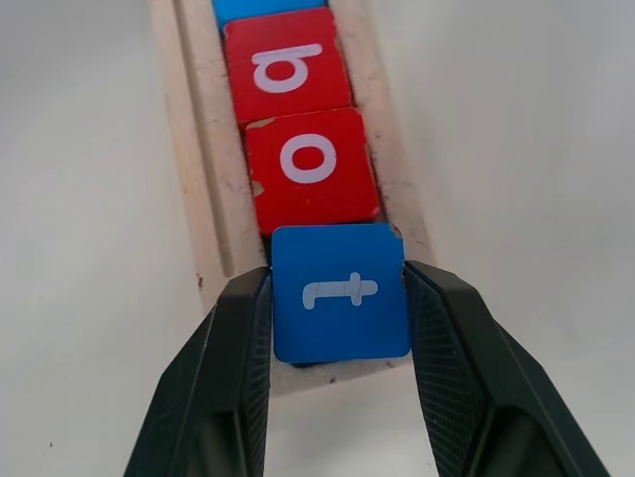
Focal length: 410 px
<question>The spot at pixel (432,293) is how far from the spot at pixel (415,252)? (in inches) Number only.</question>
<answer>1.5</answer>
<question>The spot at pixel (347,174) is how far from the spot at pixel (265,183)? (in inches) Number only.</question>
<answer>0.9</answer>
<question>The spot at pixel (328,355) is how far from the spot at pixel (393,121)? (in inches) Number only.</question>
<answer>2.8</answer>
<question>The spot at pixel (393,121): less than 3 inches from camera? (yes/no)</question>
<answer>no</answer>
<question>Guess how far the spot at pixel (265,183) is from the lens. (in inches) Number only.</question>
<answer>4.3</answer>
